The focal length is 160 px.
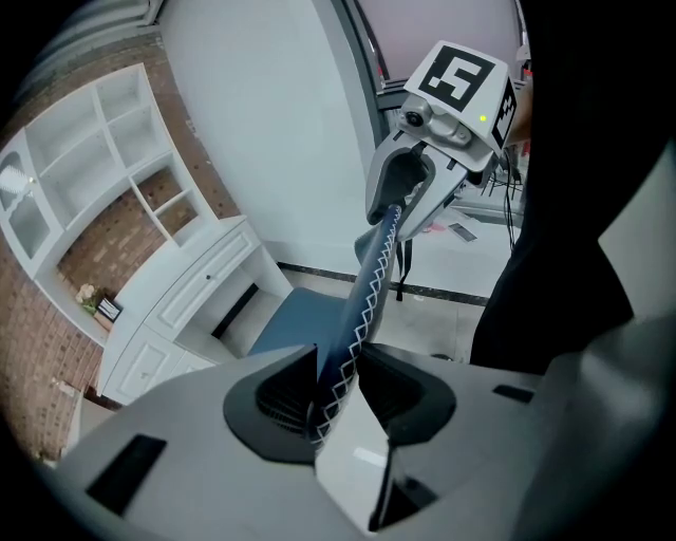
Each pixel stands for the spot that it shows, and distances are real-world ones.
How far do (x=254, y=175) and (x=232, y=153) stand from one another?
22.8 centimetres

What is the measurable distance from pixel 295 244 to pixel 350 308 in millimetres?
1169

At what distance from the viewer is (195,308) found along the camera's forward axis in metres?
0.52

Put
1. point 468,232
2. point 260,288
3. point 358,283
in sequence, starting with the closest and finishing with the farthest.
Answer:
point 358,283
point 468,232
point 260,288

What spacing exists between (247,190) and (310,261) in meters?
0.73

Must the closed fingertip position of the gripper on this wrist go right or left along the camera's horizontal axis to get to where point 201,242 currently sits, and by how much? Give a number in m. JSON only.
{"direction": "left", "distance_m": 0.646}

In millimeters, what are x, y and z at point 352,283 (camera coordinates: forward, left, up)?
(1218, -131, -121)

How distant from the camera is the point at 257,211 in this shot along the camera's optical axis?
1.14 meters

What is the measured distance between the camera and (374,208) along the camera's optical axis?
0.595 feet

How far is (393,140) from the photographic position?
0.486 feet

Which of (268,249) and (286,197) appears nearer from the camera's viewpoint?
(286,197)

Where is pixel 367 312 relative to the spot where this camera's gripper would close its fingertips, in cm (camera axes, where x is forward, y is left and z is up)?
(0.3, -1.5, 2.1)

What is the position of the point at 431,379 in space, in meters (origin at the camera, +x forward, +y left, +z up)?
(0.053, -0.041, -0.048)

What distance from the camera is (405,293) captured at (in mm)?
1021

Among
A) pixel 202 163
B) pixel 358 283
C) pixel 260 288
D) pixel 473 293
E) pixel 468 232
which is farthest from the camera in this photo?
pixel 260 288

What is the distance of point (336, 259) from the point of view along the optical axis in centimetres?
112.9

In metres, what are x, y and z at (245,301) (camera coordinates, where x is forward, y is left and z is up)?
(1.370, 0.844, -0.317)

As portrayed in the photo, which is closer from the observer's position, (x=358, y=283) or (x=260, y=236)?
(x=358, y=283)

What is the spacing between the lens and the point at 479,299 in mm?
768

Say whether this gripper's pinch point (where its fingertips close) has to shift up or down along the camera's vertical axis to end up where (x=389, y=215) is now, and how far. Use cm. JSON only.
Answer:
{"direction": "up", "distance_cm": 11.2}

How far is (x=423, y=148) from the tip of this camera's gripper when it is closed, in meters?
0.20

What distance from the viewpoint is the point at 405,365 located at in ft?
0.23

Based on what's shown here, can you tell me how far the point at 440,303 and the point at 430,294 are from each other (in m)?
0.09

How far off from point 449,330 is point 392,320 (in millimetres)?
349

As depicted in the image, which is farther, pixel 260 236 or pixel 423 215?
pixel 260 236

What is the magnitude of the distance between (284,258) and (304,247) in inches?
13.88

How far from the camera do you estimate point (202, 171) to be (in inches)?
35.07
